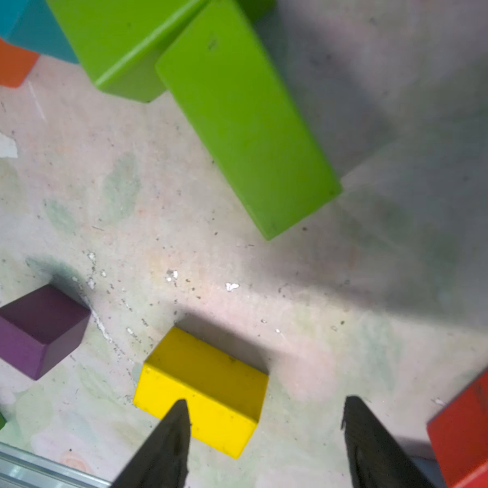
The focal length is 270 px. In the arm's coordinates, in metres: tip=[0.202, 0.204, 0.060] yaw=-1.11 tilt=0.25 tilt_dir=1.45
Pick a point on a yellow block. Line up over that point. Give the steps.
Yellow block: pixel (190, 371)
Going straight down, the gripper lands at: (279, 327)
Gap right in the image ≈ -0.039 m
Gap up in the image ≈ -0.014 m
Image right, in the arm's axes = (cos(yaw), sin(yaw)) = (cos(-1.11), sin(-1.11)) = (0.445, -0.896)
Image up, in the arm's axes = (-sin(yaw), cos(yaw)) = (0.896, 0.445)
Move = gap right * image right + gap up * image up = -0.039 * (0.445, -0.896) + (-0.014) * (0.896, 0.445) = (-0.030, 0.029) m
Goal = tip + move = (0.202, 0.204) + (-0.030, 0.029) = (0.172, 0.233) m
Distance to move = sqrt((-0.030)^2 + 0.029^2) = 0.042 m
Lined up already (within 0.02 m)? 0.042 >= 0.02, so no
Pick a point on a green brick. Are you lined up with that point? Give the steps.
Green brick: pixel (221, 78)
Going straight down, the gripper lands at: (279, 327)
Gap right in the image ≈ -0.015 m
Gap up in the image ≈ 0.097 m
Image right, in the arm's axes = (cos(yaw), sin(yaw)) = (cos(-1.11), sin(-1.11)) = (0.445, -0.896)
Image up, in the arm's axes = (-sin(yaw), cos(yaw)) = (0.896, 0.445)
Move = gap right * image right + gap up * image up = -0.015 * (0.445, -0.896) + 0.097 * (0.896, 0.445) = (0.080, 0.057) m
Goal = tip + move = (0.202, 0.204) + (0.080, 0.057) = (0.282, 0.261) m
Distance to move = sqrt(0.080^2 + 0.057^2) = 0.098 m
Lined up (within 0.02 m)? 0.098 >= 0.02, so no
